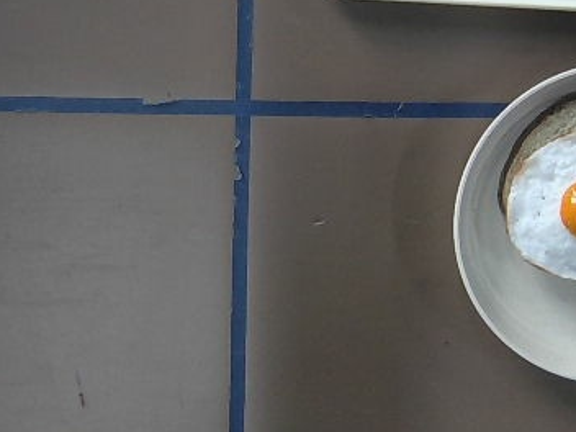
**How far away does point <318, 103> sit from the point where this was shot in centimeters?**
49 cm

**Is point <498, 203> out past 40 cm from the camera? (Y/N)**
Y

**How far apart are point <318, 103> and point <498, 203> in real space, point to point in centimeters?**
13 cm

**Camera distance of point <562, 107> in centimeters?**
48 cm

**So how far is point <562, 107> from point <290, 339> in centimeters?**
23 cm

